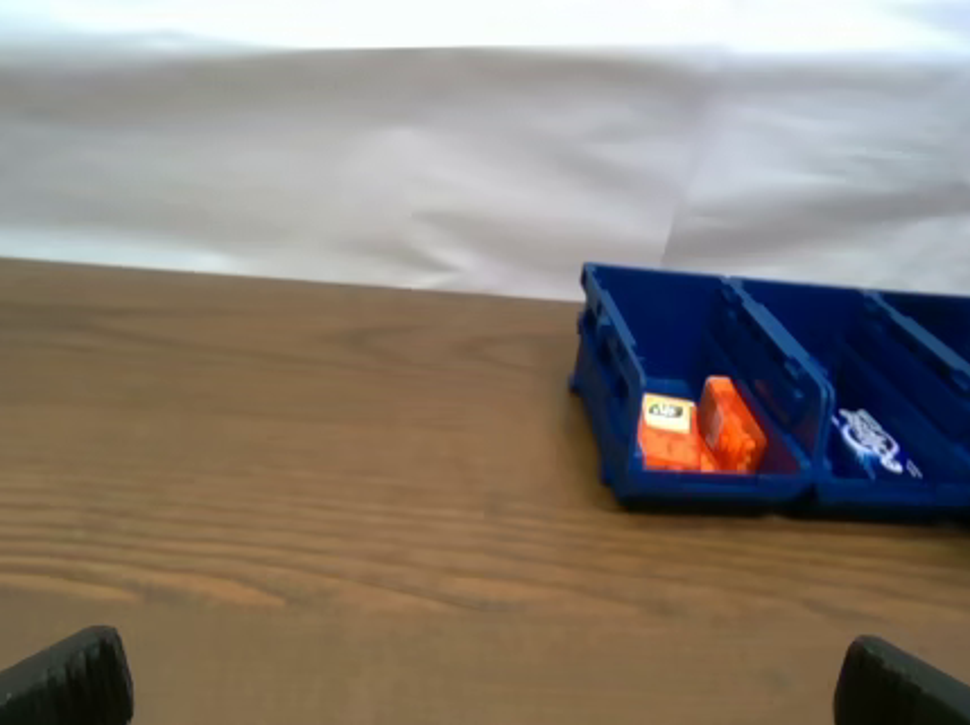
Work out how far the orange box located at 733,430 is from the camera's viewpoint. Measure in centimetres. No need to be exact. ~39 centimetres.
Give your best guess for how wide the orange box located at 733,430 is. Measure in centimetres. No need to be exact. ~3 centimetres.
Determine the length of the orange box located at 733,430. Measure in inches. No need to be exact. ~2 inches.
